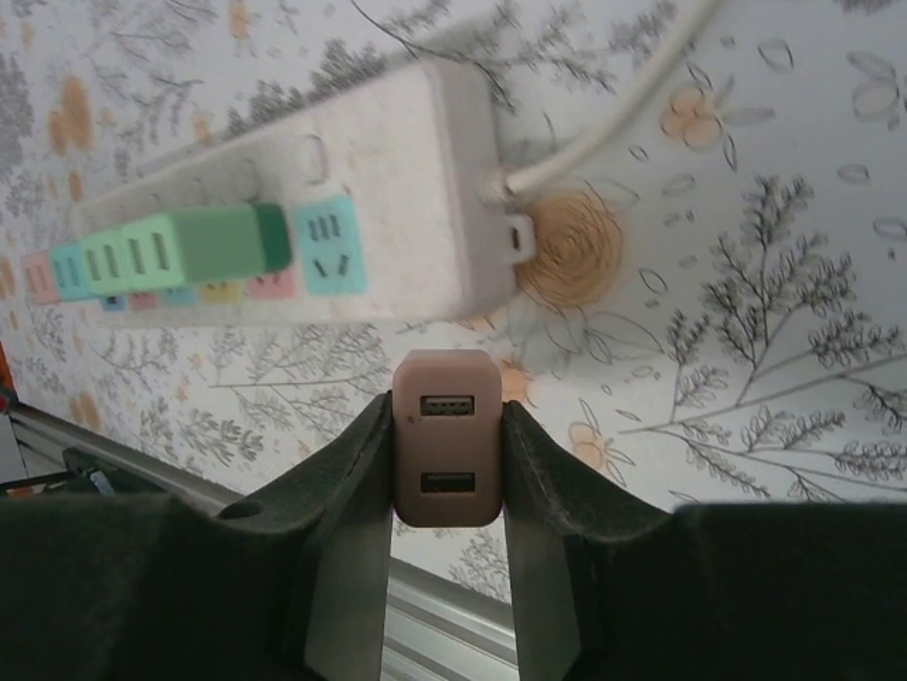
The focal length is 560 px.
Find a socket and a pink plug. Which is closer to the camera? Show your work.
Socket: pixel (411, 149), depth ≈ 16.9 cm
Pink plug: pixel (447, 454), depth ≈ 12.7 cm
Compare the depths: 12.7 < 16.9
Closer: pink plug
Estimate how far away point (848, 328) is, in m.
0.138
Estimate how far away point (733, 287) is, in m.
0.152
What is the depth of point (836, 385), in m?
0.143
